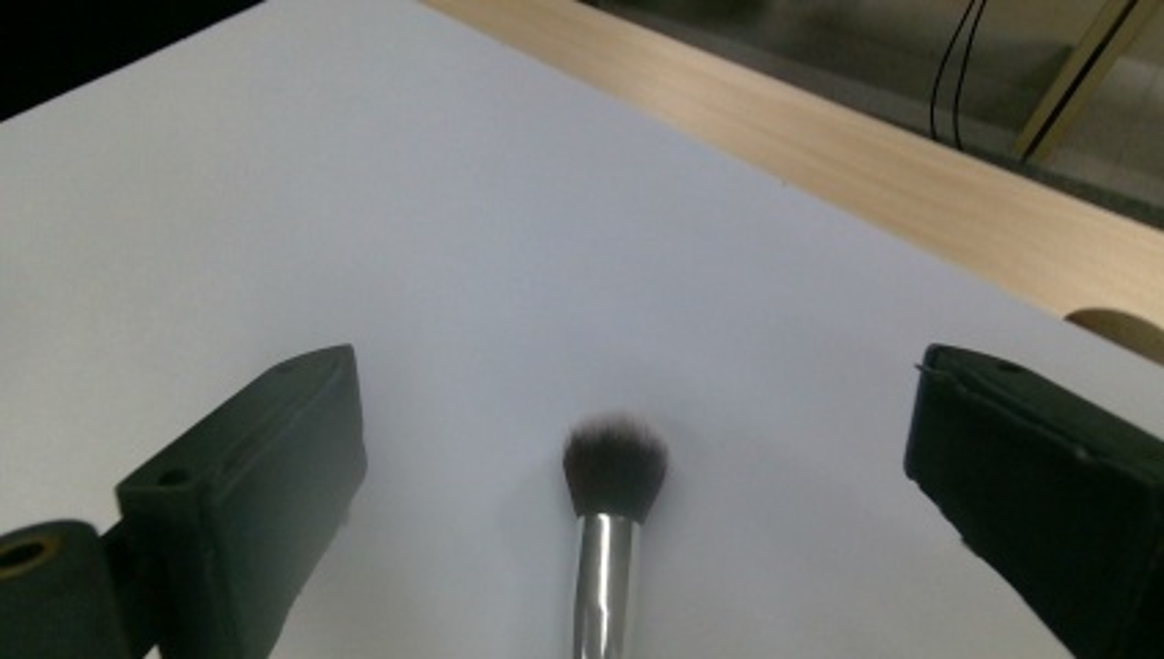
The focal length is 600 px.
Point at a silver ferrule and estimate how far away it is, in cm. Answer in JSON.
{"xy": [608, 534], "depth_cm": 17.6}
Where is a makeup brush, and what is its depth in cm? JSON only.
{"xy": [616, 454], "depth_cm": 18.3}
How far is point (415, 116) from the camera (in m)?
0.335
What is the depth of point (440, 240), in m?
0.277
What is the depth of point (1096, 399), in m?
0.211
